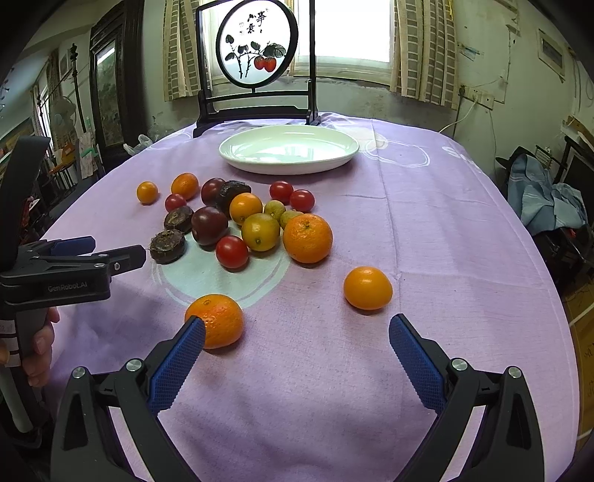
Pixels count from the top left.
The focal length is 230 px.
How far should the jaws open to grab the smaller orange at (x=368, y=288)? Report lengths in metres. 0.04
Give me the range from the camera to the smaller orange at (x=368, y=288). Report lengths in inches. 6
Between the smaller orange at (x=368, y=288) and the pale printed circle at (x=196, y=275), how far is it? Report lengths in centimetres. 15
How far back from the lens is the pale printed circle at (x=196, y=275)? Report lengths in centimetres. 20
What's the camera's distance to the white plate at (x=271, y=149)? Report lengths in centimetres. 42
